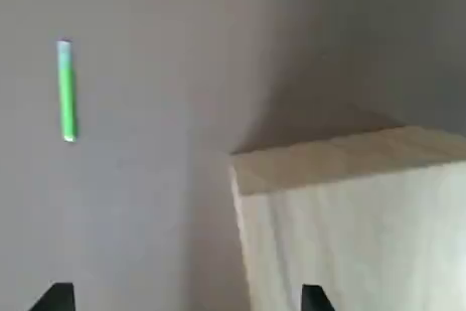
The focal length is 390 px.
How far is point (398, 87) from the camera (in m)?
0.53
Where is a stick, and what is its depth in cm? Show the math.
Location: (67, 104)
Edges: (64, 40), (70, 142)
Size in pixels = sqrt((70 - 64)^2 + (142 - 40)^2) = 102 px
Actual size ≈ 13.6 cm
Distance = focal length * actual size / size in pixels = 390 * 13.6 / 102 = 52.0 cm
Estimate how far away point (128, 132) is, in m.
0.54
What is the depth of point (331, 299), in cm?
36.8
